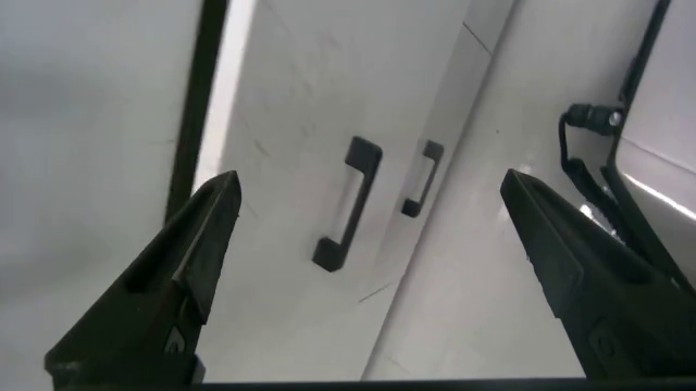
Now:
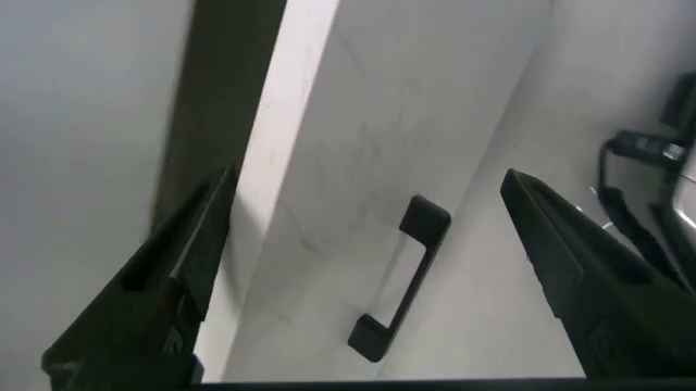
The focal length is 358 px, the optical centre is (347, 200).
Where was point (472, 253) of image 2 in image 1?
[456, 233]
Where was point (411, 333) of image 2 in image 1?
[403, 313]
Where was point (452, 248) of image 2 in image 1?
[438, 229]
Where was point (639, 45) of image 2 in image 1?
[596, 34]
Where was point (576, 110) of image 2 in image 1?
[544, 95]
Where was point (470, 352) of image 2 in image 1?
[458, 328]
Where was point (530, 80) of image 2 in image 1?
[501, 71]
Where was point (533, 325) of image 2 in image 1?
[514, 298]
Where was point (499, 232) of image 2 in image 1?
[480, 212]
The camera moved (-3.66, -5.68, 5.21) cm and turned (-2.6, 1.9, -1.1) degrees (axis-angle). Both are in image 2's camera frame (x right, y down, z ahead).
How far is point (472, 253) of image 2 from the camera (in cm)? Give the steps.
Match in image 1: (456, 233)
Lens distortion: small
Without the rotation = (456, 233) rotated by (2.6, -1.9, 1.1) degrees = (442, 218)
Parallax in y = 218 - 253 = -35 px
Pixels from centre = 218 - 200 = 18 px
Depth = (focal length * move down - pixels from centre * move ahead) / parallax = (358 * (-5.68) - 18 * 5.21) / (-35) = (-2033.44 - 93.78) / (-35) = -2127.22 / (-35) = 60.8 cm
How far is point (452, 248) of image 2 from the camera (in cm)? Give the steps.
Match in image 1: (438, 229)
Lens distortion: small
Without the rotation = (438, 229) rotated by (2.6, -1.9, 1.1) degrees = (425, 214)
Parallax in y = 214 - 248 = -34 px
Pixels from centre = 214 - 200 = 14 px
Depth = (focal length * move down - pixels from centre * move ahead) / parallax = (358 * (-5.68) - 14 * 5.21) / (-34) = (-2033.44 - 72.94) / (-34) = -2106.38 / (-34) = 62.0 cm
